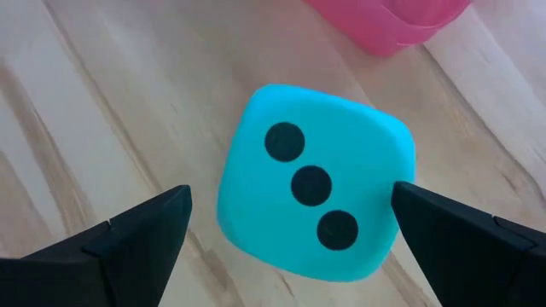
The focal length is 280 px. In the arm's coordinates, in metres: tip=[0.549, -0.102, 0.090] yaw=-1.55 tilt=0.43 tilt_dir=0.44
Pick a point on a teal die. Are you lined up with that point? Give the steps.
Teal die: pixel (310, 192)
Spot straight below the gripper: (299, 195)
Error right in the image: about 0.005 m
Error up in the image: about 0.001 m
Image right, in the arm's axes = (cos(yaw), sin(yaw)) = (cos(-1.55), sin(-1.55)) = (0.021, -1.000)
Image up, in the arm's axes = (-sin(yaw), cos(yaw)) = (1.000, 0.021)
Move = error right * image right + error up * image up = 0.005 * (0.021, -1.000) + 0.001 * (1.000, 0.021) = (0.001, -0.005) m
Target = tip + move = (0.549, -0.102) + (0.001, -0.005) = (0.550, -0.107) m
Length of the move = sqrt(0.001^2 + (-0.005)^2) = 0.005 m
Lined up (within 0.02 m)? 0.005 < 0.02, so yes
